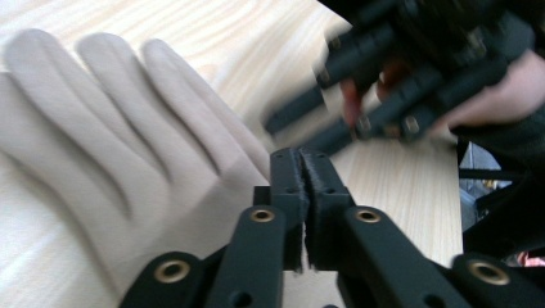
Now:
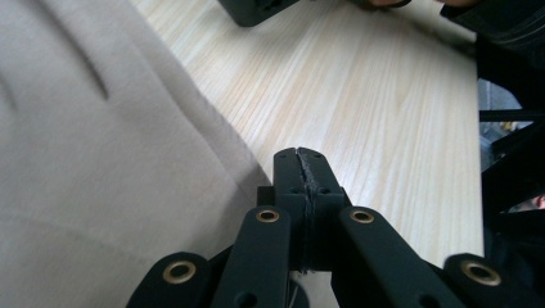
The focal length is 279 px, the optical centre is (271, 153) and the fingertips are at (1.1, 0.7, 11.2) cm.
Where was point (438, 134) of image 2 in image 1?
[428, 202]
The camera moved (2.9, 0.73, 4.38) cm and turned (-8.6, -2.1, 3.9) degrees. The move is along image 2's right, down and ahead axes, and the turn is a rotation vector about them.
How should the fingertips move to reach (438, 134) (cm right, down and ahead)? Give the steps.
Same point in image 1: (428, 202)
Lens distortion: small, but the parallax is too slight for a reliable depth
Estimated depth ~ 18.6 cm
Right of the camera ~ 11.3 cm
Down from the camera ~ -1.3 cm
From the fingertips = (right, down, depth) - fingertips = (11.3, -1.3, 18.6) - (1.1, 0.7, 11.2) = (10.2, -2.0, 7.4) cm
Between the fingers? no
